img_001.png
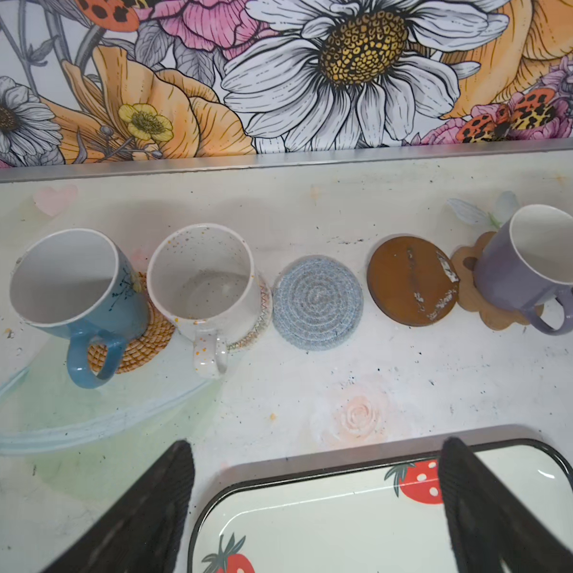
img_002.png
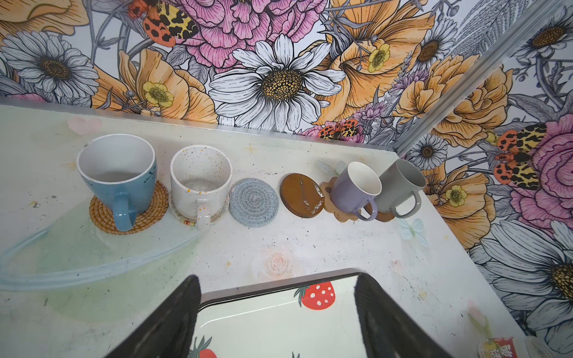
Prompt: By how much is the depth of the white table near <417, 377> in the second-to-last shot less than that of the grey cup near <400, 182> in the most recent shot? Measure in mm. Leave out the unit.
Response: 105

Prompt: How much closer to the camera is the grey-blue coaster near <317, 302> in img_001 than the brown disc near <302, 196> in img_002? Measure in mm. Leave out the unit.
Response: 93

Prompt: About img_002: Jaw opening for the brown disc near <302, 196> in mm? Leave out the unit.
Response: 110

